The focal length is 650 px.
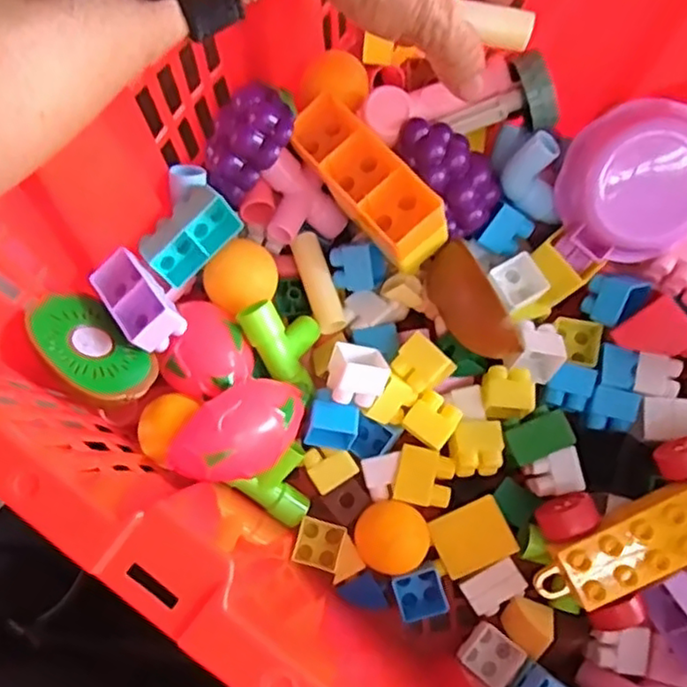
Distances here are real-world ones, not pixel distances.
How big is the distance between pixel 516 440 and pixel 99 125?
24.4cm

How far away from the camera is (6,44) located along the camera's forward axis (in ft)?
0.604

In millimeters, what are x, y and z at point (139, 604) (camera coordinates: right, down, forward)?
(-63, 80, 188)

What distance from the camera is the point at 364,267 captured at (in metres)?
0.345

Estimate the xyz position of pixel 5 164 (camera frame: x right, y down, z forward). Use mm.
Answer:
(-101, -53, 194)

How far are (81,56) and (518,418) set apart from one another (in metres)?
0.251

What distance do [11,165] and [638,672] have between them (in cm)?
34.4

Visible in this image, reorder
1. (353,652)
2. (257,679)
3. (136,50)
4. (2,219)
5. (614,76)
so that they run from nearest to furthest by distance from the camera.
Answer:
(257,679), (136,50), (2,219), (353,652), (614,76)

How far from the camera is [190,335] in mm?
312

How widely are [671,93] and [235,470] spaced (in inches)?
11.06

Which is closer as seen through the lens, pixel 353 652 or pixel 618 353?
pixel 353 652

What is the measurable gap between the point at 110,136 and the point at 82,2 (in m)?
0.102

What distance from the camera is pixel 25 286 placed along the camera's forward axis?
291mm

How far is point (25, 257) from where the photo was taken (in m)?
0.283

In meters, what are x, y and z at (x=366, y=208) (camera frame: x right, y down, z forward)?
(0.010, -0.062, 0.319)

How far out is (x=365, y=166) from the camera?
336mm

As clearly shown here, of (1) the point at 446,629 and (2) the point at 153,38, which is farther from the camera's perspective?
(1) the point at 446,629

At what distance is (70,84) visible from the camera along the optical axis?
0.650ft

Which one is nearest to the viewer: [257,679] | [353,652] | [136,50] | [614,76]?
[257,679]

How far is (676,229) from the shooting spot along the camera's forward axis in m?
0.330

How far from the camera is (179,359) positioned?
12.03 inches

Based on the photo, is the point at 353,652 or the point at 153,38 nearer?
the point at 153,38

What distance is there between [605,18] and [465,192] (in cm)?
9.7
